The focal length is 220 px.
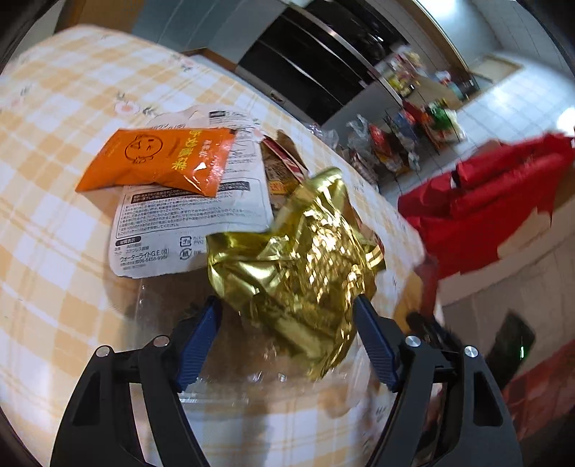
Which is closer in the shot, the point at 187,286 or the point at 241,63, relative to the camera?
the point at 187,286

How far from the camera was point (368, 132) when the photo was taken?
1238 mm

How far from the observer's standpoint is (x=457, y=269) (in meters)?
0.62

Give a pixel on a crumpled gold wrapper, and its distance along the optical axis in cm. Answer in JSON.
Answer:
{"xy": [302, 259], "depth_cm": 11.6}

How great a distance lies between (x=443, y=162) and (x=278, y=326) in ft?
4.53

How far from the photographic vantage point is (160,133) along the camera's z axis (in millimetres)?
144

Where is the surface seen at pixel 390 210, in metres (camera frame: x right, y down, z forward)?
(0.270, -0.073, 0.526)

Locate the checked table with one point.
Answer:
(54,223)

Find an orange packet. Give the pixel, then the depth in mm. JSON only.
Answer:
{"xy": [161, 158], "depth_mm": 130}

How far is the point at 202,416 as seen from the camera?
10.1 cm

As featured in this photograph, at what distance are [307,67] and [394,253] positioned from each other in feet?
5.34

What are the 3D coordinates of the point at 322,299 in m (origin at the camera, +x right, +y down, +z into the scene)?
(0.021, 0.034, 0.122)

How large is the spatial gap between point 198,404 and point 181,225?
11.5 centimetres

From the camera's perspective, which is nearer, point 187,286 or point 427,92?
point 187,286

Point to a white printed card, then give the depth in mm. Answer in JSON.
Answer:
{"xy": [187, 219], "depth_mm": 119}

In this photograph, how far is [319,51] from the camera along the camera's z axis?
3.918ft

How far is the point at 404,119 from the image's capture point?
3.389 ft

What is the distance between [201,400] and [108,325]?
2.96 inches

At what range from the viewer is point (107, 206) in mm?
120

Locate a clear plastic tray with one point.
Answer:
(230, 363)

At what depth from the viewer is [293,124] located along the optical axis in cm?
37.2

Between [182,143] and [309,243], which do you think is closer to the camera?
[309,243]
